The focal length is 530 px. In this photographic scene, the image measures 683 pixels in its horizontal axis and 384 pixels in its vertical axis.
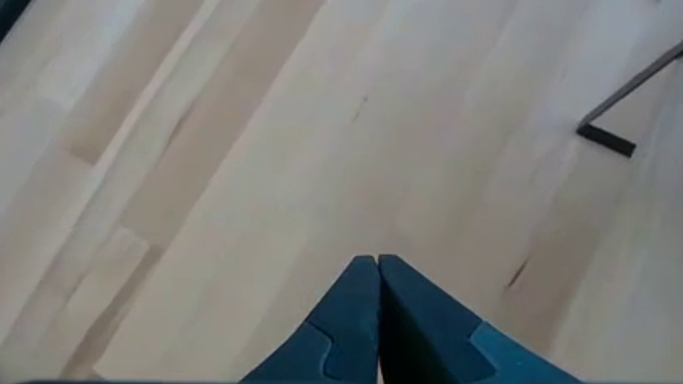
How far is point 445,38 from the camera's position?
0.428 m

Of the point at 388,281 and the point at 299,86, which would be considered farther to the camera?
the point at 299,86

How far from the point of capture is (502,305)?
15.25 inches

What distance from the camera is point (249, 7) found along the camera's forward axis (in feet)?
1.464

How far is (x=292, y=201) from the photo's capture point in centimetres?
41.3

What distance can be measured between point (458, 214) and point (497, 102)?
0.309ft

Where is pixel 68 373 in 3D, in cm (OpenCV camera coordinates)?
(-21.4, 14.2, 40.2)

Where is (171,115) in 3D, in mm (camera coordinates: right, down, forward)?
(-143, -64, 434)

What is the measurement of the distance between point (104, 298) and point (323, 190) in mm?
195

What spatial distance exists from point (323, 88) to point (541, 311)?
0.238 m

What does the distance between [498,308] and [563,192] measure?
0.100 m

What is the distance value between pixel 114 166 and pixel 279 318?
187mm

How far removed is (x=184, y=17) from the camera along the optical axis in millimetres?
449

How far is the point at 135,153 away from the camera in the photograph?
1.413 ft

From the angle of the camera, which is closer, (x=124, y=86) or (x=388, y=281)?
(x=388, y=281)

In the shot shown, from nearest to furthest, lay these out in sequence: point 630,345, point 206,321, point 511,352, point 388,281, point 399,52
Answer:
point 511,352, point 388,281, point 630,345, point 206,321, point 399,52

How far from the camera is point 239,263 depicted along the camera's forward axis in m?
0.408

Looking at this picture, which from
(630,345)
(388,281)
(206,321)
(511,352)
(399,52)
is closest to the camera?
(511,352)

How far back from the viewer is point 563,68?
0.416 m

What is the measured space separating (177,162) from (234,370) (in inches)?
6.71

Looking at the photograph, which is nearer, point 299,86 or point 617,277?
point 617,277

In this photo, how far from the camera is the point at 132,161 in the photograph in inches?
16.89

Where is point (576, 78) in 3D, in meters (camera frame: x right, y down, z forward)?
(0.183, -0.089, 0.414)
